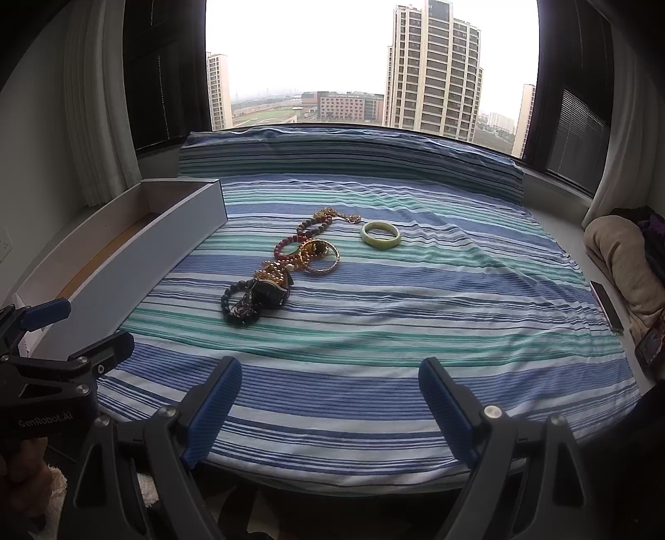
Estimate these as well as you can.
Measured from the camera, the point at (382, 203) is 57.1cm away.
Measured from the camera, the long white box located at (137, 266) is 32.0cm away.
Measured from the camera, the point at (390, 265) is 41.0cm away.
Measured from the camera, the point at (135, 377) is 24.5cm away.
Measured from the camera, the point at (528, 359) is 26.9cm away.
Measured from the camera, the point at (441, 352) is 29.2cm away.
